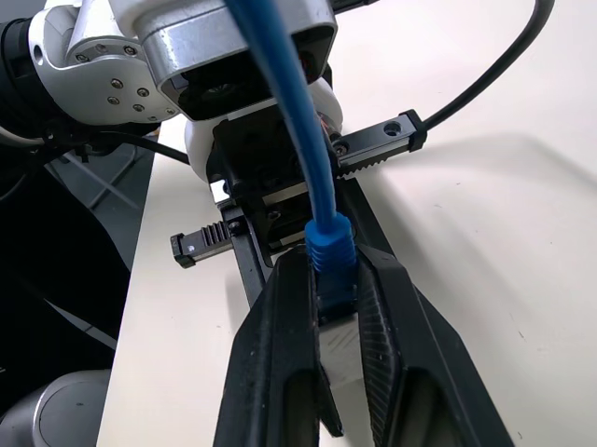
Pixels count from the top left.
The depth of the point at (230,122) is 4.7 inches.
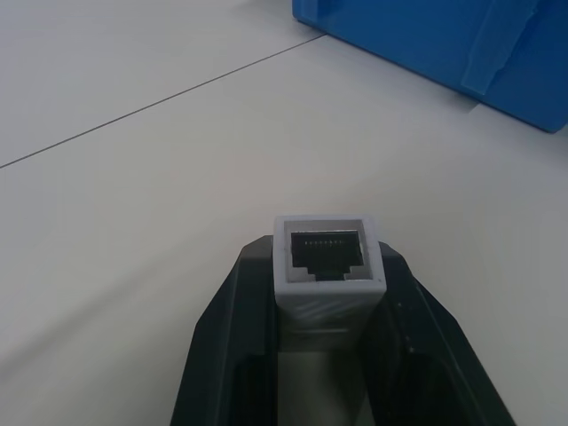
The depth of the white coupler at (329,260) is 2.7 inches.
